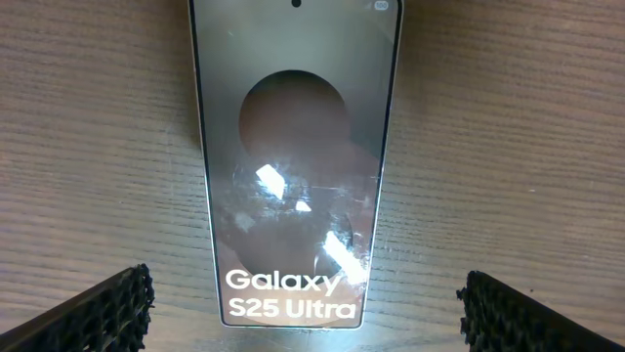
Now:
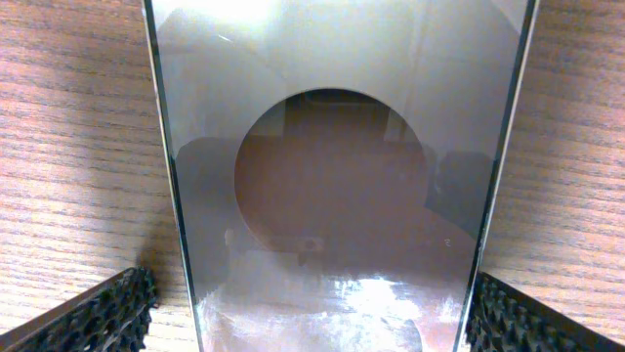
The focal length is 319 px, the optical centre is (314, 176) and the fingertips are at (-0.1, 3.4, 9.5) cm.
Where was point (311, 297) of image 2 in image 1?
[283, 200]
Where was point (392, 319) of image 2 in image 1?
[332, 213]
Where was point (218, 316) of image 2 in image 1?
[226, 213]
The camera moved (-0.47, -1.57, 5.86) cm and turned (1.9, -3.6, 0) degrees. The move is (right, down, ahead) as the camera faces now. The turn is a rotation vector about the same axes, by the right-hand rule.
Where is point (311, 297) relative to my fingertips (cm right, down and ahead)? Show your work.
Match in image 1: (283, 200)
Lens distortion: small
Corrected for the turn = (283, 200) rotated by (-1.9, 3.6, 0) degrees = (303, 211)
Parallax in y = 211 − 297 = -86 px
Pixels from centre = 211 − 176 = 35 px
Depth = (focal length × move down − pixels from centre × move ahead) ÷ parallax = (319 × (-1.57) − 35 × 5.86) ÷ (-86) = (-500.83 − 205.1) ÷ (-86) = -705.93 ÷ (-86) = 8.2 cm
Right of the camera = (x − centre x) × depth ÷ focal length = (311 − 314) × 8.2 ÷ 319 = -0.1 cm
Down from the camera = (y − centre y) × depth ÷ focal length = (297 − 176) × 8.2 ÷ 319 = 3.1 cm
From the fingertips = (right, down, depth) − fingertips = (-0.1, 3.1, 8.2) − (-0.1, 3.4, 9.5) = (0.0, -0.3, -1.3) cm
Between the fingers? yes
